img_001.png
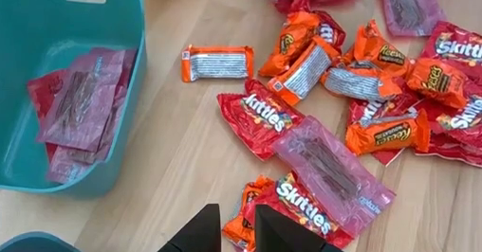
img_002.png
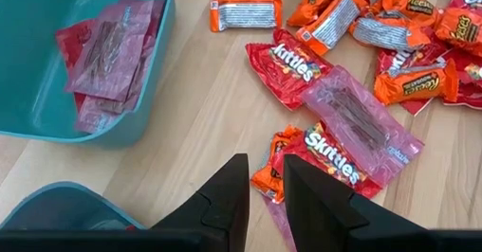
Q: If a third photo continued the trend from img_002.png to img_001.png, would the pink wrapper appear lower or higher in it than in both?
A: lower
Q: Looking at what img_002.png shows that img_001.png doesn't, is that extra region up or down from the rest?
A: down
